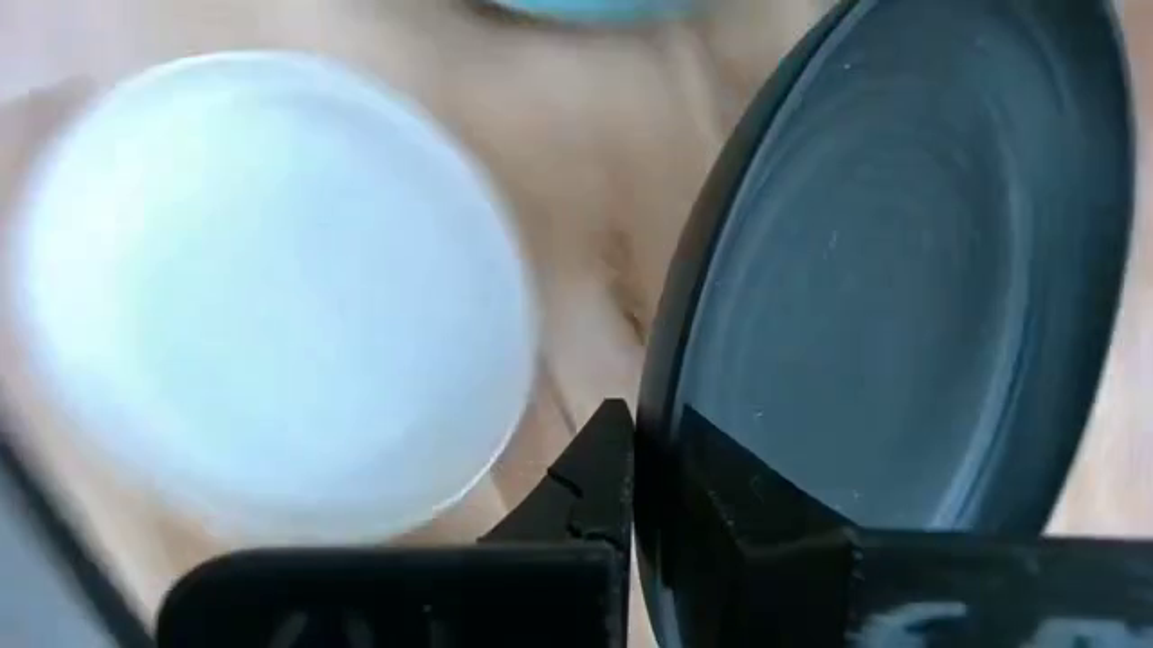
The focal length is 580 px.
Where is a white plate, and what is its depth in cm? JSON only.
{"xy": [274, 305], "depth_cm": 23.3}
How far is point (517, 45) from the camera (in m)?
0.209
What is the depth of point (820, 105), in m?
0.113
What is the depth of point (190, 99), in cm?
21.3
